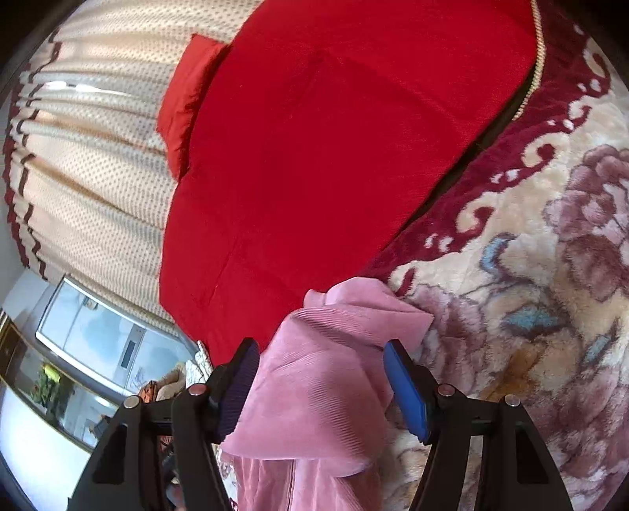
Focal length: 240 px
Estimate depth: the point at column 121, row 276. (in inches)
Close to 39.5 inches.
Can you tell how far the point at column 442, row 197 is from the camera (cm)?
Somewhere near 26.0 centimeters.
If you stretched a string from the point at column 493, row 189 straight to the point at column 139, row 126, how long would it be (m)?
Somewhere around 1.083 meters.
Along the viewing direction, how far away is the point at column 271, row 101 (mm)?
About 344 millimeters from the camera.
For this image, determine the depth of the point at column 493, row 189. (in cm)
Around 18.4 centimeters.
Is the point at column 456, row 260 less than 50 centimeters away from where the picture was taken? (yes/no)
yes
